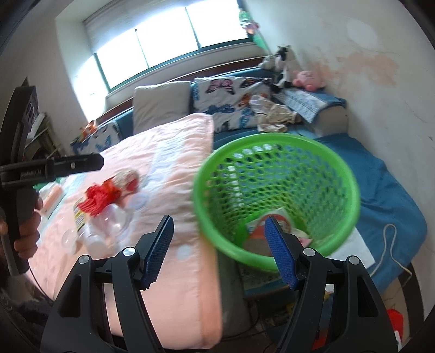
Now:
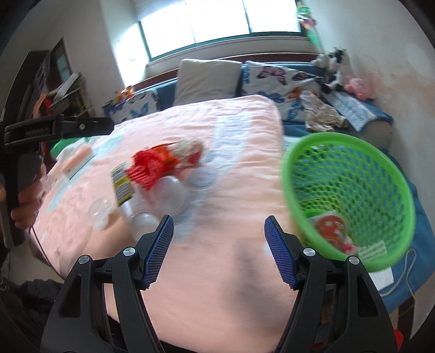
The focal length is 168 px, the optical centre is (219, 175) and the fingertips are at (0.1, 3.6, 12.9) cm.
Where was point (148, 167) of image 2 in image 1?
[95, 199]
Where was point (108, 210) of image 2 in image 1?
[75, 238]
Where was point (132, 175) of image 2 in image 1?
[82, 207]
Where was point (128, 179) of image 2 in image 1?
[82, 212]
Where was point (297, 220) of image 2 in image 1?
[202, 226]
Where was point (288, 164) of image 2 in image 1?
[200, 176]
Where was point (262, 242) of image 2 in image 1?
[177, 247]
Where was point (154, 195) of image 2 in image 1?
[102, 222]
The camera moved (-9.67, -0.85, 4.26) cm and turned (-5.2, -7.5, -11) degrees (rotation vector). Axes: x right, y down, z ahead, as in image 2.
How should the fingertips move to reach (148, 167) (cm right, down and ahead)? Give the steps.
Same point in image 1: (95, 199)
Lens distortion: too large to triangulate
Depth ≈ 25.1 cm
Right of the camera ≈ -11.5 cm
Down from the camera ≈ -1.3 cm
Offset = (right, down, depth) - fingertips = (-11.5, -1.3, 25.1) - (0.1, 3.6, 12.9) = (-11.6, -4.9, 12.2) cm
Would closing now pinch that exact spot? no
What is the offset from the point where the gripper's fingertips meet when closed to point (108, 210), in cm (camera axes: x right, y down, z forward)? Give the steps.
Same point in image 1: (75, 238)
Lens distortion: too large to triangulate
Depth ≈ 24.3 cm
Right of the camera ≈ -19.6 cm
Down from the camera ≈ 6.1 cm
Offset = (right, down, depth) - fingertips = (-19.6, 6.1, 24.3) - (0.1, 3.6, 12.9) = (-19.7, 2.5, 11.4) cm
Would closing now pinch that exact spot? no
